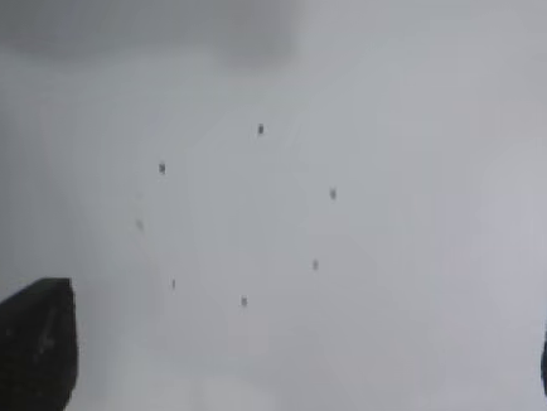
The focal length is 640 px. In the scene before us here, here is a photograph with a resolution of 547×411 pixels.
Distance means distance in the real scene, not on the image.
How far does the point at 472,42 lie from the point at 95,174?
0.177m

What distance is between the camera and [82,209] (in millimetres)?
301

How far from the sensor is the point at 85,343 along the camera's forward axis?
0.312 metres

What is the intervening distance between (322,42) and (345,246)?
0.304 ft

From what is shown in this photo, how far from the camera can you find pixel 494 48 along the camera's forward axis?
27.1 cm

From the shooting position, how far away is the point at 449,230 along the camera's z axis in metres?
0.290

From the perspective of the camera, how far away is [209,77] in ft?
0.932

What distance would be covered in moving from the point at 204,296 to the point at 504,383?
144 millimetres

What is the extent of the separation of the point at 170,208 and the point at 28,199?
63 millimetres

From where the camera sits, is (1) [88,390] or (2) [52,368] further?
(1) [88,390]

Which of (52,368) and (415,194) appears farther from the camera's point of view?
(415,194)

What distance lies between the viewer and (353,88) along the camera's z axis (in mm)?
278

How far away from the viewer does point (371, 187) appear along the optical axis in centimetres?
28.9

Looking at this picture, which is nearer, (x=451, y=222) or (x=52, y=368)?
(x=52, y=368)

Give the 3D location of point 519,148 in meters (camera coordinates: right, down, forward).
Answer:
(0.109, -0.025, 0.279)

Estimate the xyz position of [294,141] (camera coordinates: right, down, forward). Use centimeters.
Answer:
(0.9, -2.8, 28.8)

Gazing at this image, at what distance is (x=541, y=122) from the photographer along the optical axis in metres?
0.276

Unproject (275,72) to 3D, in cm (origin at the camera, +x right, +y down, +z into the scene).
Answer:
(0.1, -5.8, 27.6)

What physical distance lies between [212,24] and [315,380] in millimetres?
168

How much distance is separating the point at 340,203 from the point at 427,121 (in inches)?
2.10

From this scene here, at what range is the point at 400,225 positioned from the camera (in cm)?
29.1
